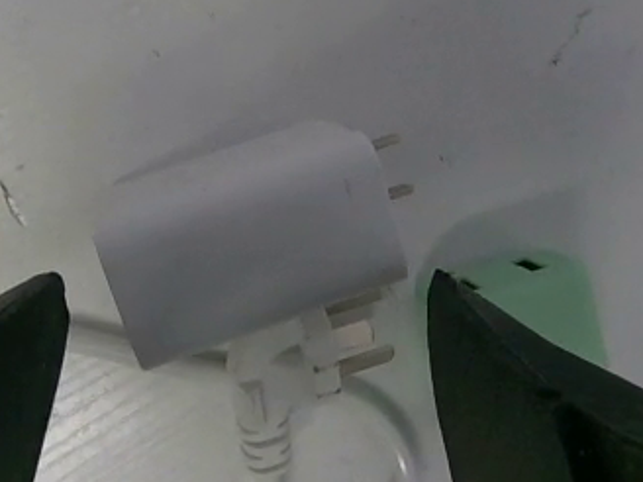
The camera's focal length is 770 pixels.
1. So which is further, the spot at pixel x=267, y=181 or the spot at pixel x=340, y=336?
The spot at pixel x=340, y=336.
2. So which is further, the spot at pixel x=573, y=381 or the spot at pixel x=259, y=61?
The spot at pixel x=259, y=61.
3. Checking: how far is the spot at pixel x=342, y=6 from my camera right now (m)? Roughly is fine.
~0.19 m.
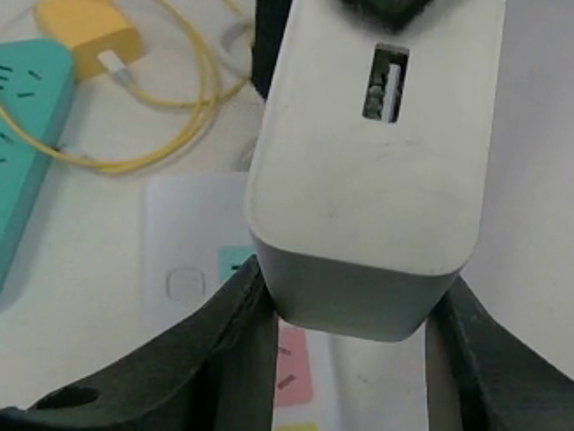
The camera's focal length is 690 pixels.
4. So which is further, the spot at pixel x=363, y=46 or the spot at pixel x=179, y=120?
The spot at pixel x=179, y=120.
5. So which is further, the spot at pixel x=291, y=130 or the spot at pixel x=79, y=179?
The spot at pixel x=79, y=179.
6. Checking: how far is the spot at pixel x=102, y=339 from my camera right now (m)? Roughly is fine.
~0.32 m.
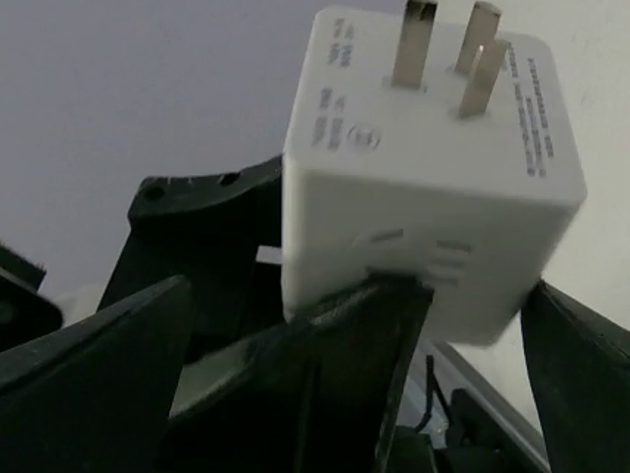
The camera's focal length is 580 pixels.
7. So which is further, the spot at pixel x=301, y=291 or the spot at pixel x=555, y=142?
The spot at pixel x=301, y=291.
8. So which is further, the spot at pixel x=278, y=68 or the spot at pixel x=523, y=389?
The spot at pixel x=278, y=68.
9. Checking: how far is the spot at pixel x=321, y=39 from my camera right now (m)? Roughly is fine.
~0.13 m.
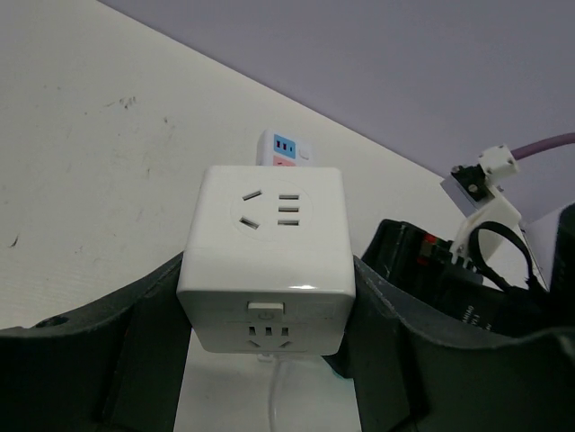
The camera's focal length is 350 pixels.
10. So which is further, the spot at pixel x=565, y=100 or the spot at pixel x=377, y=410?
The spot at pixel x=565, y=100.
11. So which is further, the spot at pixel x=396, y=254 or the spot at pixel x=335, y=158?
The spot at pixel x=335, y=158.
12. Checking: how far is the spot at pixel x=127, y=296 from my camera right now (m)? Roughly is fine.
~0.09 m.
